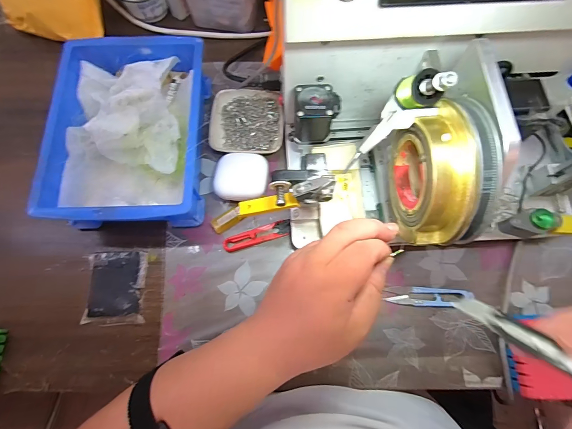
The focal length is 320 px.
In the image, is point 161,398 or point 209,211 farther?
point 209,211

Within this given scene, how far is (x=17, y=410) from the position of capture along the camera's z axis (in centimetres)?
87.3

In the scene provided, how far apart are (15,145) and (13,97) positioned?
0.082 metres

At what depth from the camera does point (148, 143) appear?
0.400 m

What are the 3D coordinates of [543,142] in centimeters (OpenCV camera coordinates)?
(33.2, -9.2, 41.4)

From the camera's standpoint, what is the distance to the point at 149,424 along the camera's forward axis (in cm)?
23.9

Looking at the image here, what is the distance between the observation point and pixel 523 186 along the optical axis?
40.2cm

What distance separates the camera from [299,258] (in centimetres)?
22.6

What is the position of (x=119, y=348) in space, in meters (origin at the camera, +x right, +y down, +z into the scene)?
(-0.195, 0.157, 0.375)

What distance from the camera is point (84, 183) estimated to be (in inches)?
16.02

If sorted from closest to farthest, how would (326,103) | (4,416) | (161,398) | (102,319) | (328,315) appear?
(328,315), (161,398), (326,103), (102,319), (4,416)

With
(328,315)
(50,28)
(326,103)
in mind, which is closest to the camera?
(328,315)

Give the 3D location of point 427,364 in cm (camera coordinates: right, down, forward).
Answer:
(16.3, 17.3, 36.9)

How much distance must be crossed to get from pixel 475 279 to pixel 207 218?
34.6cm

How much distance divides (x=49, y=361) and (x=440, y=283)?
47.2 centimetres

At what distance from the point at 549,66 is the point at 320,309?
1.293 feet

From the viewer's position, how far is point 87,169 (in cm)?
40.9

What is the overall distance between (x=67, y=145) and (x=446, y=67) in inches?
17.33

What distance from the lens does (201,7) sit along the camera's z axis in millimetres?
480

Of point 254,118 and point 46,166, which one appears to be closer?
point 46,166

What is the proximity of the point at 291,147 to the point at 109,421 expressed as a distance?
34.2cm

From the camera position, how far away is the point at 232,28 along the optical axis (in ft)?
1.650
